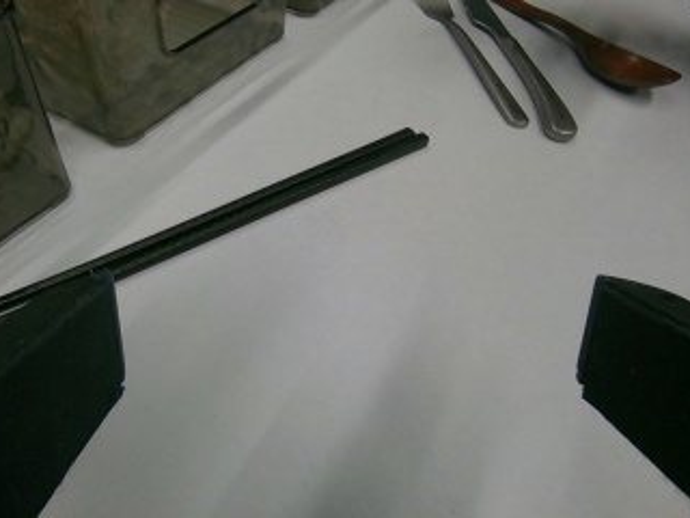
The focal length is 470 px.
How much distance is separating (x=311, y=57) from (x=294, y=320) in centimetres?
19.1

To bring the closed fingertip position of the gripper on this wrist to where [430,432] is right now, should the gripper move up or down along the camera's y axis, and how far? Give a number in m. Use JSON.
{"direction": "down", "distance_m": 0.049}

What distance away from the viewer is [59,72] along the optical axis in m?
0.198

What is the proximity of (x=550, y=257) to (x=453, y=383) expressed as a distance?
0.082 metres

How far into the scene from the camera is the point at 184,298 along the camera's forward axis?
0.172m

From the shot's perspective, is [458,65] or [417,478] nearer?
[417,478]

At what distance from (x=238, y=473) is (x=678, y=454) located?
111 mm

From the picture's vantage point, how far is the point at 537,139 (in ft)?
0.887

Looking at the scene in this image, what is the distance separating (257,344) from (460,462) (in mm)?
77

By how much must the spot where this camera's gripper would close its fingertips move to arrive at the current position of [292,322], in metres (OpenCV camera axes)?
(-0.020, 0.016, 0.059)

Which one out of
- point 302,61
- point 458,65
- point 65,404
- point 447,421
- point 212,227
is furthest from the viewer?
point 458,65

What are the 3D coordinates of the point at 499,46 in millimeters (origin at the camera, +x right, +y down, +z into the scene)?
(107, -148, 335)

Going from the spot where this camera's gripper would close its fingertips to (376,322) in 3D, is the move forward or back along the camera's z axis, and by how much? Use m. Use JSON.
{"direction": "forward", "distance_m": 0.065}

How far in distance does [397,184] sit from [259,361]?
11.3cm

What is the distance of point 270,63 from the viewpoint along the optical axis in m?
0.281

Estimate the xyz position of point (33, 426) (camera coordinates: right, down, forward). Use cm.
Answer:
(-4.2, 2.3, 6.0)

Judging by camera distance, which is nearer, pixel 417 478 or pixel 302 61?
pixel 417 478

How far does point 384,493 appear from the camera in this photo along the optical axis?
0.142 m

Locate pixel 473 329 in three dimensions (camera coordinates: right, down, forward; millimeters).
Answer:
(49, 27, 184)

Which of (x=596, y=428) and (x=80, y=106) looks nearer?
(x=596, y=428)

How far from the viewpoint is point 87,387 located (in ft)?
0.240

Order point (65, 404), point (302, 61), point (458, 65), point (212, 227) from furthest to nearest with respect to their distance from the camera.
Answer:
point (458, 65) → point (302, 61) → point (212, 227) → point (65, 404)

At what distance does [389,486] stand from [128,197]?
6.09 inches

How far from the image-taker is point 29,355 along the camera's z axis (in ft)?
0.194

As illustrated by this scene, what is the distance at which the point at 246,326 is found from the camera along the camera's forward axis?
0.169m

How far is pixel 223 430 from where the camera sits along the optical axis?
0.145m

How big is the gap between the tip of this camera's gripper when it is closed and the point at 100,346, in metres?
0.057
